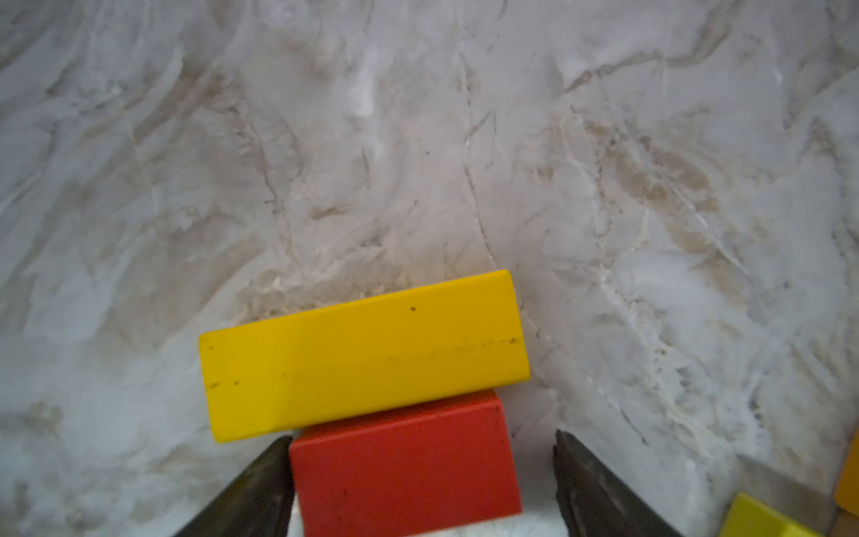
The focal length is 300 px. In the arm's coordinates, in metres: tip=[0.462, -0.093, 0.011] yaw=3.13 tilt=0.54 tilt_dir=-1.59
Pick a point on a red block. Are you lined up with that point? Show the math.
Red block: at (409, 465)
Going straight down, the gripper lands at: (424, 450)
Gap right in the picture ≈ -0.004 m
Gap up in the picture ≈ 0.005 m (measured in the arm's xy plane; from this camera angle, the point appears below the landing spot)
Picture right, in the arm's axes = (cos(yaw), sin(yaw)) = (cos(3.13), sin(3.13)) = (-1.000, 0.012)
Picture up, in the arm's axes = (-sin(yaw), cos(yaw)) = (-0.012, -1.000)
Move = gap right * picture right + gap up * picture up = -0.004 * (-1.000, 0.012) + 0.005 * (-0.012, -1.000) = (0.004, -0.005) m
Target = tip + move = (0.462, -0.093) + (0.004, -0.005) = (0.466, -0.098) m
Distance to move = sqrt(0.004^2 + (-0.005)^2) = 0.006 m
Lined up (within 0.02 m)? 0.006 < 0.02, so yes
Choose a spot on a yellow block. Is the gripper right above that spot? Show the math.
Yellow block: at (363, 354)
Going straight down, the gripper lands at: (424, 450)
Gap right in the picture ≈ -0.017 m
Gap up in the picture ≈ 0.031 m
Picture right, in the arm's axes = (cos(yaw), sin(yaw)) = (cos(3.13), sin(3.13)) = (-1.000, 0.012)
Picture up, in the arm's axes = (-sin(yaw), cos(yaw)) = (-0.012, -1.000)
Move = gap right * picture right + gap up * picture up = -0.017 * (-1.000, 0.012) + 0.031 * (-0.012, -1.000) = (0.017, -0.031) m
Target = tip + move = (0.462, -0.093) + (0.017, -0.031) = (0.479, -0.124) m
Distance to move = sqrt(0.017^2 + (-0.031)^2) = 0.035 m
Lined up (within 0.02 m)? 0.035 >= 0.02, so no
